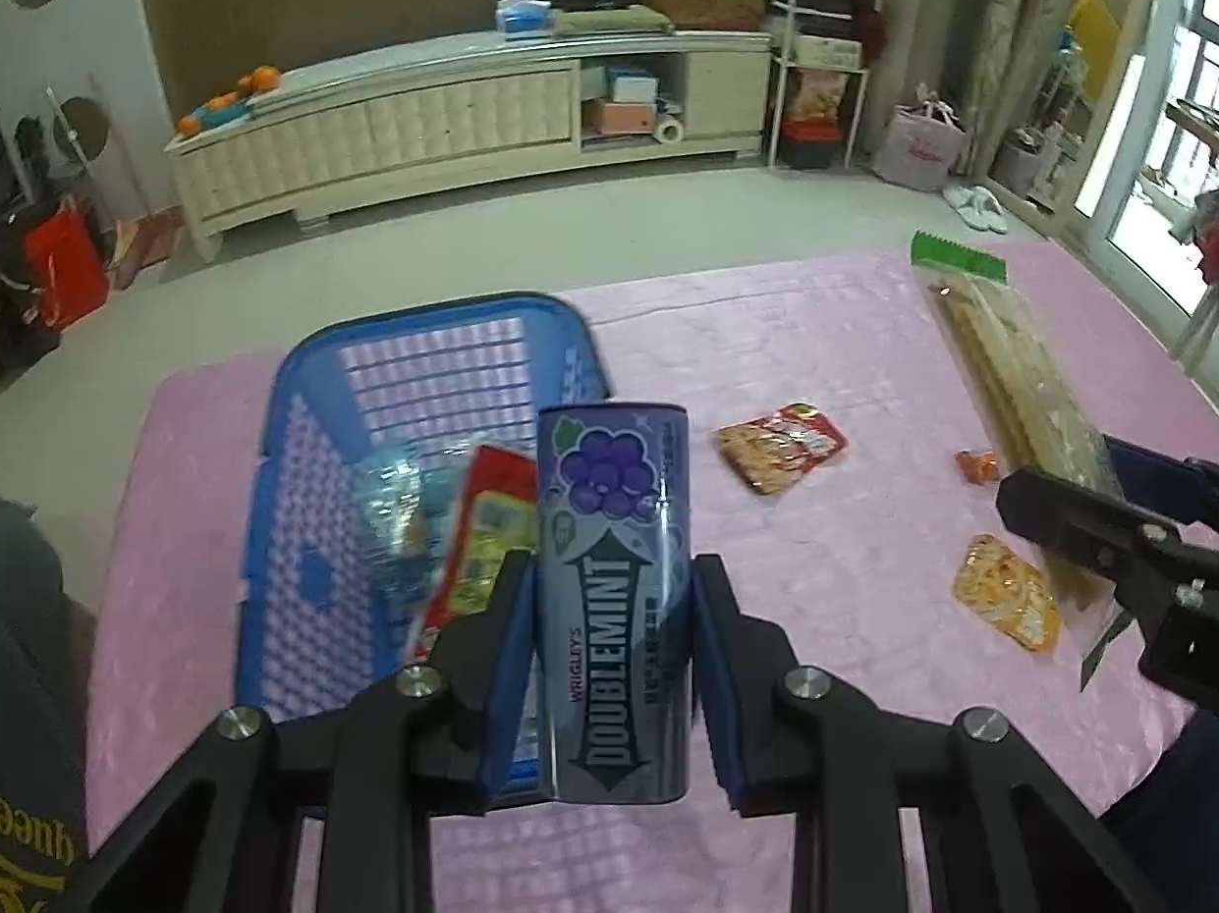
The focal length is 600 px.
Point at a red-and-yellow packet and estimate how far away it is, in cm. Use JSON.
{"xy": [471, 527], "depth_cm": 30.6}
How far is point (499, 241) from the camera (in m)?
1.394
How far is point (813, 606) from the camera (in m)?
0.336
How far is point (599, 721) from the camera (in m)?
0.097
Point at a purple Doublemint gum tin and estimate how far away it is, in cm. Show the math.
Position in the image: (614, 606)
Endpoints: (537, 603), (689, 603)
Size in pixels = 689 - 537 = 152 px
Actual size: about 2.7 cm
Depth = focal length * actual size / size in pixels = 600 * 2.7 / 152 = 10.7 cm
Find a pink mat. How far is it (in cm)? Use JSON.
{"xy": [845, 360], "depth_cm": 48.3}
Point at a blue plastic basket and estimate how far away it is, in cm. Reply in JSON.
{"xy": [442, 350], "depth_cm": 34.1}
